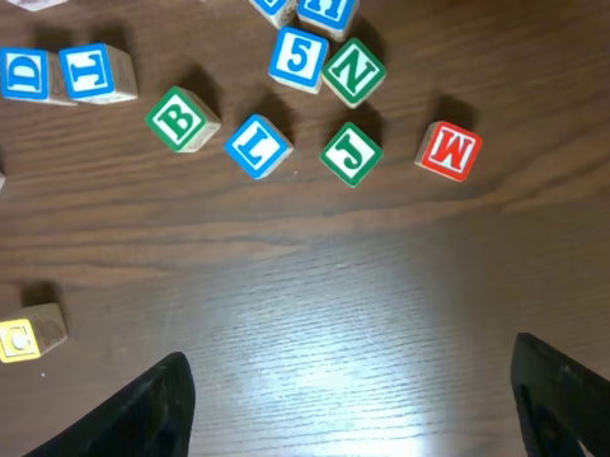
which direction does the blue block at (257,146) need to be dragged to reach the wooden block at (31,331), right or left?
left
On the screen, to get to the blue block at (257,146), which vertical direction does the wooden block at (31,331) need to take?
up
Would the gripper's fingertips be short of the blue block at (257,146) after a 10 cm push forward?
Yes
